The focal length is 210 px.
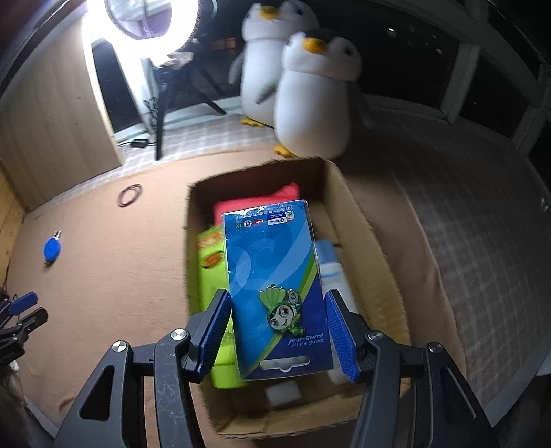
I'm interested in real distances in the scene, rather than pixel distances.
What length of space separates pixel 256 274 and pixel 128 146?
0.537m

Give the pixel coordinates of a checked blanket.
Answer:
(475, 241)

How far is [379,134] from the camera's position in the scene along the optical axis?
0.373m

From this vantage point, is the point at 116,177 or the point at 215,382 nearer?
the point at 215,382

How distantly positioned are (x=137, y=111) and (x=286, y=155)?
437 mm

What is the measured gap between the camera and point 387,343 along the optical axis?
0.223 ft

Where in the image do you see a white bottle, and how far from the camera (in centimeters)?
[331,269], 19.9 centimeters

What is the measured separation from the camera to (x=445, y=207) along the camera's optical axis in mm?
277

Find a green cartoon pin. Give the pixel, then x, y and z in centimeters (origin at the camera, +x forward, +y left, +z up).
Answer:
(282, 313), at (11.2, -0.3, -4.1)

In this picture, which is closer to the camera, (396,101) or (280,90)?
(280,90)

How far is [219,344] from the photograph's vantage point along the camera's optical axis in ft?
0.288

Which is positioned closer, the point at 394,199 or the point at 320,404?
the point at 320,404

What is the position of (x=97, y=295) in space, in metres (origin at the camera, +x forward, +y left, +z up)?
(0.224, 0.266, -0.083)

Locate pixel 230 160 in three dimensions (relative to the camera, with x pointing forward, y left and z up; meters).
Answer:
(0.335, 0.078, 0.132)

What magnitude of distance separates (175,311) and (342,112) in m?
0.321

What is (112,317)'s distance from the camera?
0.689 feet

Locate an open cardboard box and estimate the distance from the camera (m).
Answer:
[344,193], 0.216 m

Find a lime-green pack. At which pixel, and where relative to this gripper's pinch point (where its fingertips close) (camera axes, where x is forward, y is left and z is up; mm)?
[214, 276], offset (53, 57, 4)

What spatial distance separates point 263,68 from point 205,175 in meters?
0.210

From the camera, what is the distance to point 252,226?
0.132 meters

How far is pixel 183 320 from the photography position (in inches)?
8.34

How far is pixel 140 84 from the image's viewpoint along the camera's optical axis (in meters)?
0.306
